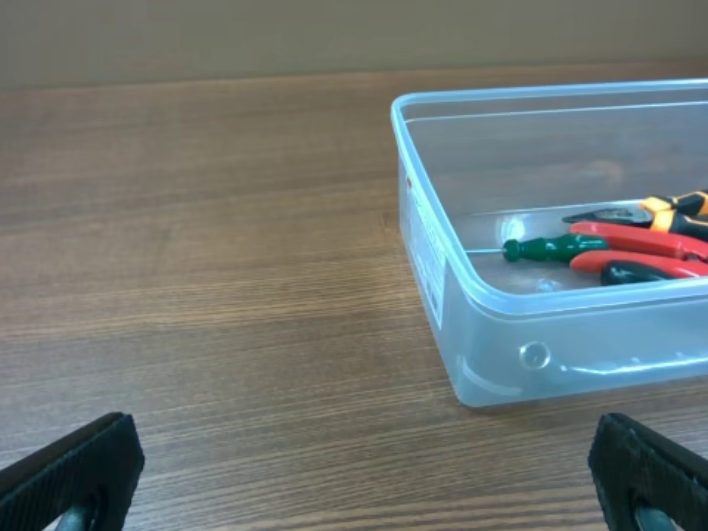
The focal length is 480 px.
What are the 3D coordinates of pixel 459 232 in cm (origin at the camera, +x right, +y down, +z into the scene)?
(8.0, -2.5, 36.0)

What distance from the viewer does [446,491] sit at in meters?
0.22

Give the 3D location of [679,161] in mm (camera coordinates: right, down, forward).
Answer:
(257, -82, 366)

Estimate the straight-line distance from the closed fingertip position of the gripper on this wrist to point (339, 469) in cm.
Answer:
15.4

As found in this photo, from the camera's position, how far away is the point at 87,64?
55.3 centimetres

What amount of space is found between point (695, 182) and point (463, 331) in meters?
0.30

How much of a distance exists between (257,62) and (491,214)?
359 mm

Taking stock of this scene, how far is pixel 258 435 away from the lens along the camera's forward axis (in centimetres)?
24.7

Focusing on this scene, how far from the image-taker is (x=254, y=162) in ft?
1.43

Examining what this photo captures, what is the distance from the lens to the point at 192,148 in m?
0.45

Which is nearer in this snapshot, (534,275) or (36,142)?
(534,275)

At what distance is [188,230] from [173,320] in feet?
0.29

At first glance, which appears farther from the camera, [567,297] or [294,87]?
[294,87]

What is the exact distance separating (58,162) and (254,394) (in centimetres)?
31.9

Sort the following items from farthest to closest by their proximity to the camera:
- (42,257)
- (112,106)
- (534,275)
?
(112,106)
(42,257)
(534,275)

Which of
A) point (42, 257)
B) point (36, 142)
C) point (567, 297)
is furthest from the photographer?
point (36, 142)

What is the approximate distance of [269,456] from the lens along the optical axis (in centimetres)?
23.9

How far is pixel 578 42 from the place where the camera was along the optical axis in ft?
1.96

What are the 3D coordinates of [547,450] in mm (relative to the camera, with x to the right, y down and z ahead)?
(99, 94, 238)

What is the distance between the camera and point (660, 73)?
581 millimetres

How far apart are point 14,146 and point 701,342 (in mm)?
569

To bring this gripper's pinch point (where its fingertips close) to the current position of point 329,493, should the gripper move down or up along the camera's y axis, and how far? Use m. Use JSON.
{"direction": "down", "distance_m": 0.074}

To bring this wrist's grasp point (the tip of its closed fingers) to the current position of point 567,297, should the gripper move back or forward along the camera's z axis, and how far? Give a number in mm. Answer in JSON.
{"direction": "forward", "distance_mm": 99}

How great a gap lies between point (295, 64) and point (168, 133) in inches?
7.41

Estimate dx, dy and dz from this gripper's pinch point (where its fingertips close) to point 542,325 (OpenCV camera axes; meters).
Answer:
(0.080, -0.008, 0.111)

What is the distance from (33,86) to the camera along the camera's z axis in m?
0.56

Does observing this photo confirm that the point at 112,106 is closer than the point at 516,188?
No
